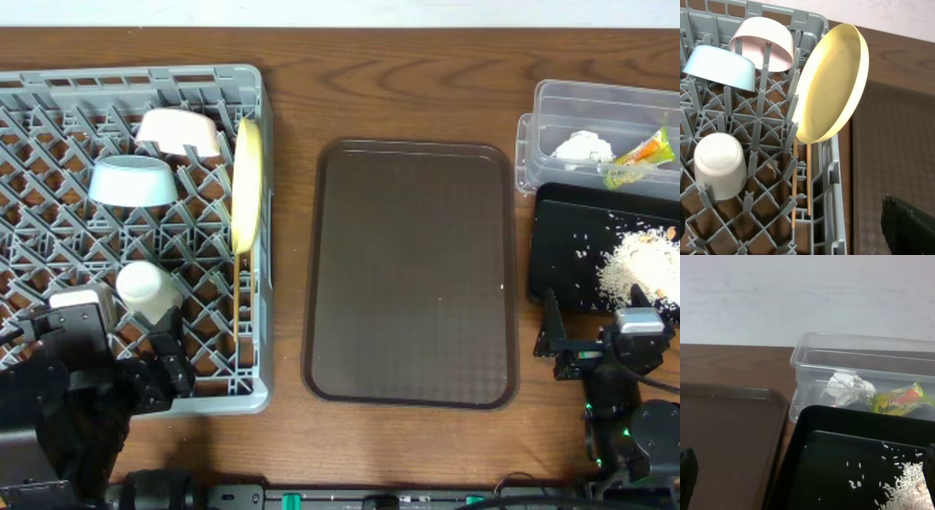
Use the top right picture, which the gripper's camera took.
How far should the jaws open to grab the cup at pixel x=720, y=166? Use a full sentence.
In reality, the cup at pixel x=720, y=166 is 6 centimetres wide.
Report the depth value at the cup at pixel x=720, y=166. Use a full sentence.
Relative to the camera, the cup at pixel x=720, y=166 sits at a depth of 26 centimetres.
